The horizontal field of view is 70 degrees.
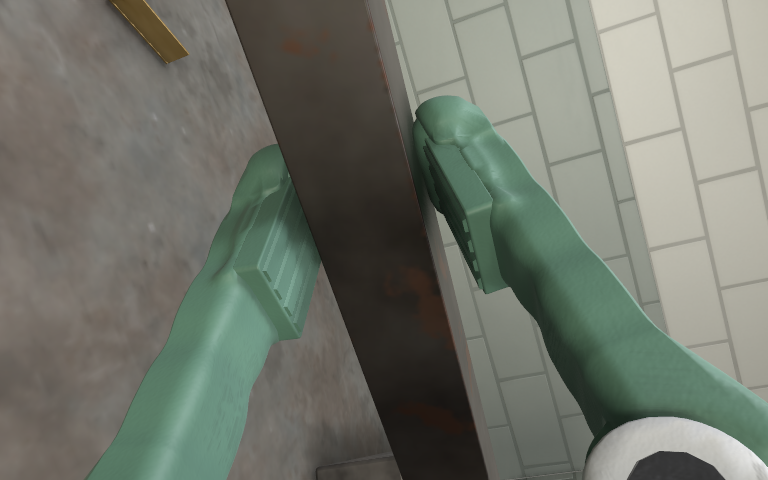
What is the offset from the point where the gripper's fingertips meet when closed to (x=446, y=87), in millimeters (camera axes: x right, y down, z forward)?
(268, -630, 2195)

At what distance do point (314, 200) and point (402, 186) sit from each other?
1.9 centimetres

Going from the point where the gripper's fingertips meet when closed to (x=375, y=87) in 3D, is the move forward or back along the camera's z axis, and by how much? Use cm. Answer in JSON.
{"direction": "back", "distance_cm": 3.1}

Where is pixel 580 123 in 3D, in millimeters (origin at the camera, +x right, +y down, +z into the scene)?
(799, -474, 2237)

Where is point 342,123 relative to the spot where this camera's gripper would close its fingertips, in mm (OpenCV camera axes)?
(-5, -7, -27)

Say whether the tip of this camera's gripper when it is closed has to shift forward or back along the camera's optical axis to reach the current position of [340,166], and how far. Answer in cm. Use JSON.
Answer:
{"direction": "back", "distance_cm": 2.2}

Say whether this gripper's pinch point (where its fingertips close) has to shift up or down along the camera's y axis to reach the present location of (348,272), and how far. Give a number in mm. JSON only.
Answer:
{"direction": "down", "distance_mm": 23}

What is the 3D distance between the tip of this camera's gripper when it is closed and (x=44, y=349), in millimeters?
170

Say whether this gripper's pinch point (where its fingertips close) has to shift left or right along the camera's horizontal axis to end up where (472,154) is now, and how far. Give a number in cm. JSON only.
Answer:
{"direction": "right", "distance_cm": 2.1}

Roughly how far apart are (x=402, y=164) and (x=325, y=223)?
22 mm

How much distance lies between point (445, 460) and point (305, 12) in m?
0.12

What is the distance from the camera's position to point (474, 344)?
253.4 cm

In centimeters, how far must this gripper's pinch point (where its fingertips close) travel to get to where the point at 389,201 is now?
2.1

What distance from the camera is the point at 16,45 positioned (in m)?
0.24

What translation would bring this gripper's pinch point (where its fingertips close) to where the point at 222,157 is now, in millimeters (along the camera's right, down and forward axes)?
(-111, -42, 253)

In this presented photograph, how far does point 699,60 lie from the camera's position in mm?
2096

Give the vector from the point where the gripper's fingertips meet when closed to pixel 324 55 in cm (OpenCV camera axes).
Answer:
(-0.8, -1.8, -3.3)

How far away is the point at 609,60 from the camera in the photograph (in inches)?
85.27

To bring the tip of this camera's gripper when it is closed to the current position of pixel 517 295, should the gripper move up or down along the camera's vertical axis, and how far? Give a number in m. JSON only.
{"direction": "down", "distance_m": 0.026}

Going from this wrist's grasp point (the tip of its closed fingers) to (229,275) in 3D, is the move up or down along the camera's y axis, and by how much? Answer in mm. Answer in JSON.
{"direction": "down", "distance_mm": 22}
